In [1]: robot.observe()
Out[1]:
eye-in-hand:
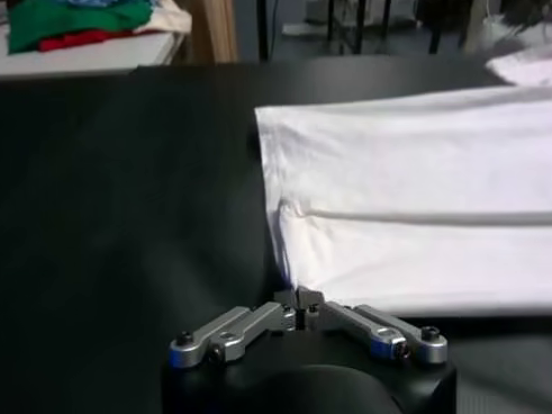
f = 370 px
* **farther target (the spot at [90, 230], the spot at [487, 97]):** the spot at [487, 97]
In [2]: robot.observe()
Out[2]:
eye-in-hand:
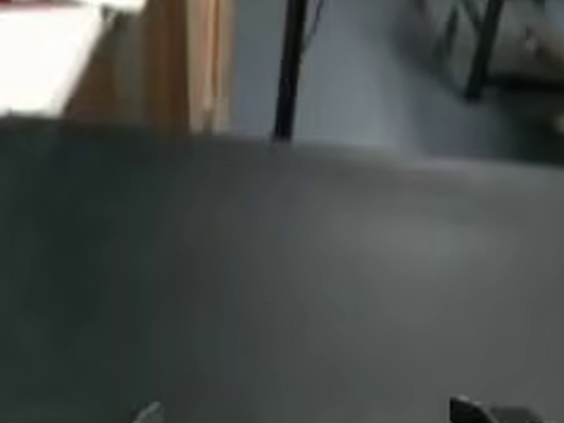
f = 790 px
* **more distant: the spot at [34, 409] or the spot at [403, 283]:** the spot at [403, 283]
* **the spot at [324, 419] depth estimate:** 0.332 metres
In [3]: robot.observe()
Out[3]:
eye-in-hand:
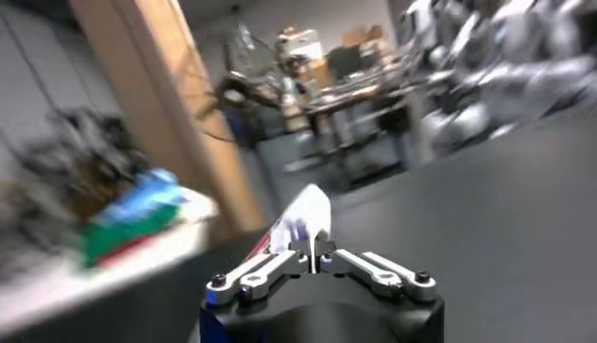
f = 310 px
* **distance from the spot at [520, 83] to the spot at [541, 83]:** 0.181 metres
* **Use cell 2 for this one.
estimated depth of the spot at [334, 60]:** 2.648 metres
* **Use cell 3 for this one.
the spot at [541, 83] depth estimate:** 1.609 metres
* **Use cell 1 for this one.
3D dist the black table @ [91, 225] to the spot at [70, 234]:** 0.018 metres
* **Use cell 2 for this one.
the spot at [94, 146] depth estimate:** 0.493 metres
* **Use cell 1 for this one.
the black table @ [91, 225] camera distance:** 0.326 metres
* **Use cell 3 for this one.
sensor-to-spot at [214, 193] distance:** 1.083 metres
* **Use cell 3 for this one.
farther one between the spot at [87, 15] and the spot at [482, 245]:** the spot at [87, 15]
